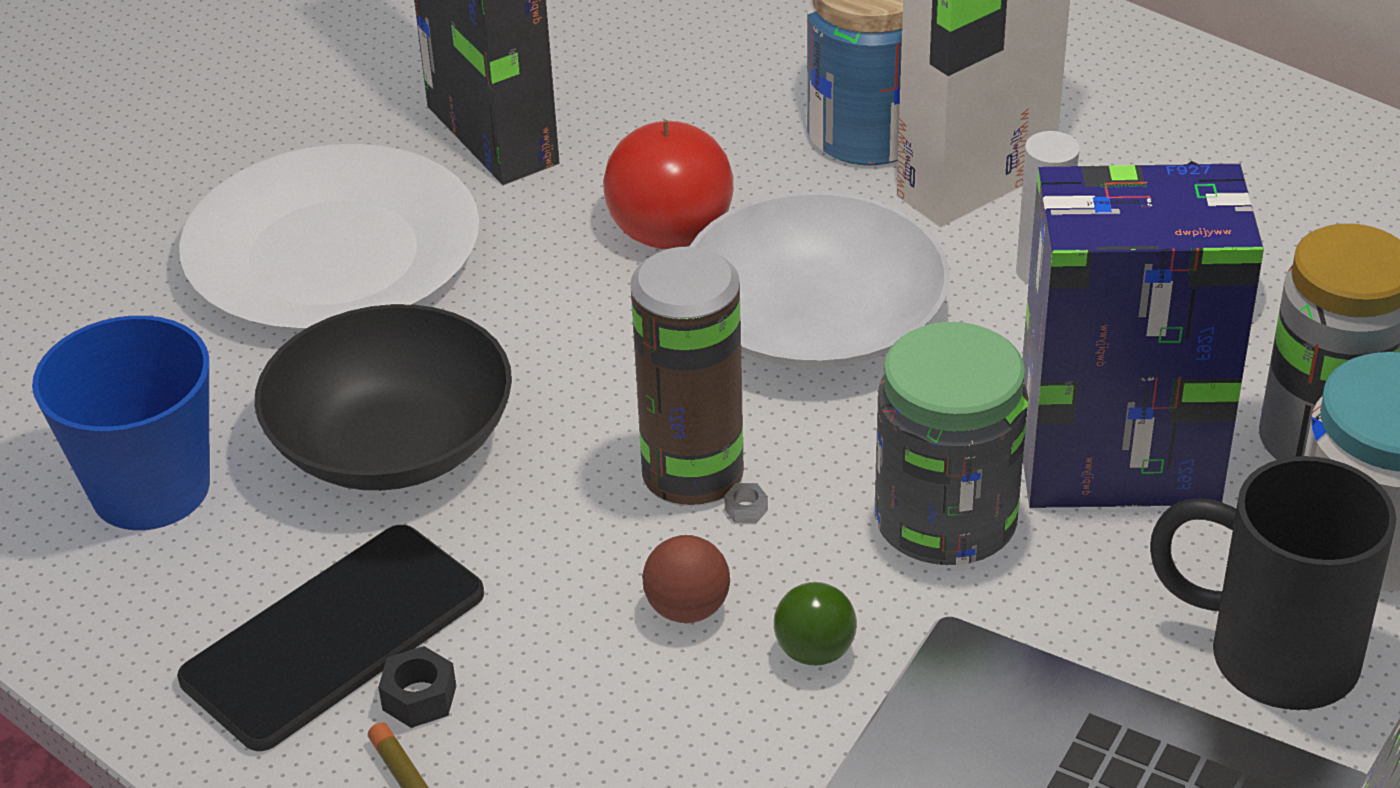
the bowl at (384, 395) depth (from camera): 1286 millimetres
the box at (1136, 332) observed depth: 1134 millimetres
nearer the camera, the nut at (412, 673) or the surface at (849, 147): The nut at (412, 673)
range to the surface at (1000, 409): 1120 millimetres
camera depth of the cup at (125, 390): 1240 millimetres
the surface at (58, 762) depth estimate: 2294 millimetres
measured depth of the surface at (1165, 711): 1096 millimetres
the bowl at (384, 395) ↔ the box at (1136, 332) distance: 409 millimetres
